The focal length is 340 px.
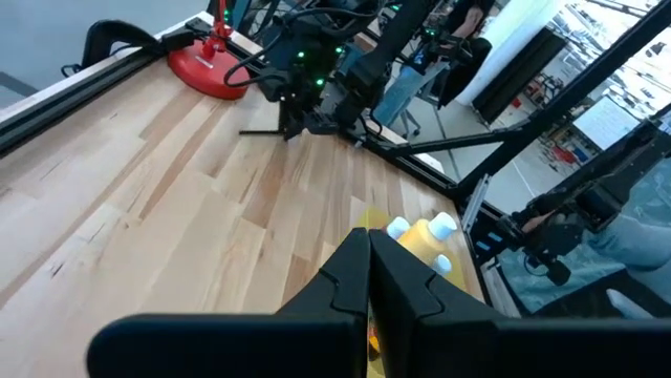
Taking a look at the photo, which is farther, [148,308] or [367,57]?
[367,57]

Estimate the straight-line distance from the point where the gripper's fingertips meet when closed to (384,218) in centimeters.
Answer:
43.0

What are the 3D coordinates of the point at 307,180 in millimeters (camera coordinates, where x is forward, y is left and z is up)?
(598, 53, 21)

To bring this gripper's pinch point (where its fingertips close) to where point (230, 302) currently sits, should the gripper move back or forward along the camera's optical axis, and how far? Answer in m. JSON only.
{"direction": "forward", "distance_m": 0.258}

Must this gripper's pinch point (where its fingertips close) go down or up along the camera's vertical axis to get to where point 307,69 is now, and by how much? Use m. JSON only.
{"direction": "up", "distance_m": 0.201}

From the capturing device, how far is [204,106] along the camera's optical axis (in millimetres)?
572

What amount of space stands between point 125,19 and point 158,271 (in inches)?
95.76

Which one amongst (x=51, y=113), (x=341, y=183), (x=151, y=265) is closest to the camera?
(x=151, y=265)

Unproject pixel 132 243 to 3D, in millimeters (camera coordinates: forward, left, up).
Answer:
(350, 213, -53)

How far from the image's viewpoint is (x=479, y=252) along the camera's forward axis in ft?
3.193

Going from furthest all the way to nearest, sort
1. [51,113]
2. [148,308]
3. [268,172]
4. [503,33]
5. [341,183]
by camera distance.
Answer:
[503,33], [341,183], [268,172], [51,113], [148,308]

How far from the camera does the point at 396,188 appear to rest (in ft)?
2.515

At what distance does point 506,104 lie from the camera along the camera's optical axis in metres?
5.013

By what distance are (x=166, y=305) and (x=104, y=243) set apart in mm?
88

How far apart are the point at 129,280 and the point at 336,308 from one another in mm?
338

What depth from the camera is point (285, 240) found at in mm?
473

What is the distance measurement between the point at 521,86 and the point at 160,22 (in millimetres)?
4676

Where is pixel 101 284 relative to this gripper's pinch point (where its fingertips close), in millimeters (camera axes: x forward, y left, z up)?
(199, 227, -65)

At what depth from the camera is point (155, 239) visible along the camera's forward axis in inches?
14.45

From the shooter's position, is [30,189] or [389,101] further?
[389,101]

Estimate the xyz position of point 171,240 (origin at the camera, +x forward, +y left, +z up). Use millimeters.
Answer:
(376, 185, -55)

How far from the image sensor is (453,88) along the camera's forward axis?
2.849 m

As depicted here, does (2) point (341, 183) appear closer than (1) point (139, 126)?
No

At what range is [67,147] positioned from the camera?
0.379 metres

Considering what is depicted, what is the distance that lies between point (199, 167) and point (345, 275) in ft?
1.473

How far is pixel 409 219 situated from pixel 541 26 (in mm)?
5098

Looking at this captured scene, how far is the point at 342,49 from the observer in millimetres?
514
